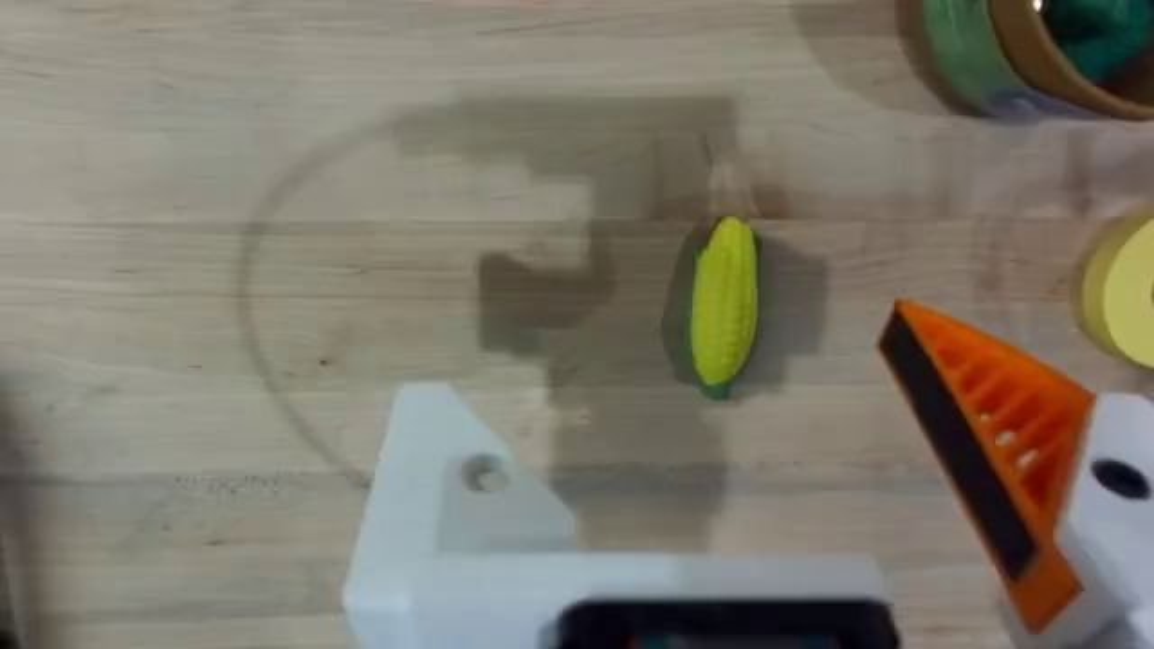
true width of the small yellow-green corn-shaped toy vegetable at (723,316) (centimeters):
3
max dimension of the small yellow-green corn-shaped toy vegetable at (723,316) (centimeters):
9
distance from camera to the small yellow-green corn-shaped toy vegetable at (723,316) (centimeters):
32
